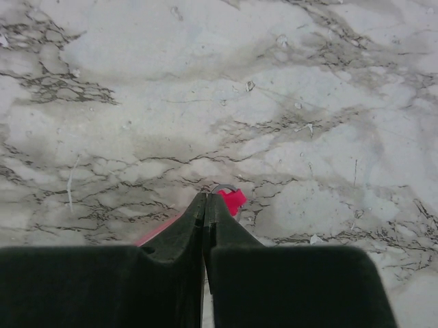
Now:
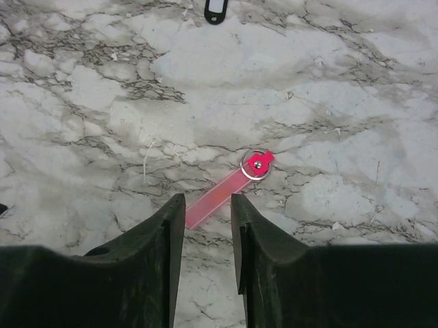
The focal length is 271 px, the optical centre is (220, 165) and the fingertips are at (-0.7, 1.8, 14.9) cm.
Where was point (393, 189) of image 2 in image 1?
[372, 190]
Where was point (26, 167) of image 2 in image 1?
out of view
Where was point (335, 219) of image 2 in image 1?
[312, 231]
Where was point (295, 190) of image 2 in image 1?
[265, 203]
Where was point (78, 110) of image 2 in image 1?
out of view
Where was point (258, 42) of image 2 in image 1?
[205, 18]
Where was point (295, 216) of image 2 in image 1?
[267, 234]
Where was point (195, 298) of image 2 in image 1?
out of view
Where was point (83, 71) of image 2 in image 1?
out of view
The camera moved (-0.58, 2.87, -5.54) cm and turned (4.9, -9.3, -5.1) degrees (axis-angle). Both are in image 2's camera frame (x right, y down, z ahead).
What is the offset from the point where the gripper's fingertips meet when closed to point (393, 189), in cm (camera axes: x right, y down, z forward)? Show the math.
Same point in image 1: (372, 190)
Lens distortion: small
Without the rotation = (372, 190) rotated by (-4.9, 9.3, 5.1) degrees = (435, 235)
Shift in y = 235 - 189 = 46 px
Pixels from centre = 235 - 165 = 70 px
Depth = (focal length * move down - pixels from centre * move ahead) / shift = (271 * 2.87 - 70 * (-5.54)) / 46 = (777.77 - (-387.8)) / 46 = 1165.57 / 46 = 25.3 cm
Right of the camera ≈ 16.4 cm
Down from the camera ≈ 2.3 cm
Offset = (right, down, depth) - fingertips = (16.4, 2.3, 25.3) - (-0.7, 1.8, 14.9) = (17.1, 0.5, 10.4) cm
Between the fingers? no
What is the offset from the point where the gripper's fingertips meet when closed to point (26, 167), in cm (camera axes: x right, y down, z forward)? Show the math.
Same point in image 1: out of view, so can't triangulate
Estimated depth ≈ 27.7 cm
Right of the camera ≈ -20.2 cm
Down from the camera ≈ 0.2 cm
Offset = (right, down, depth) - fingertips = (-20.2, 0.2, 27.7) - (-0.7, 1.8, 14.9) = (-19.5, -1.6, 12.8) cm
Between the fingers? no
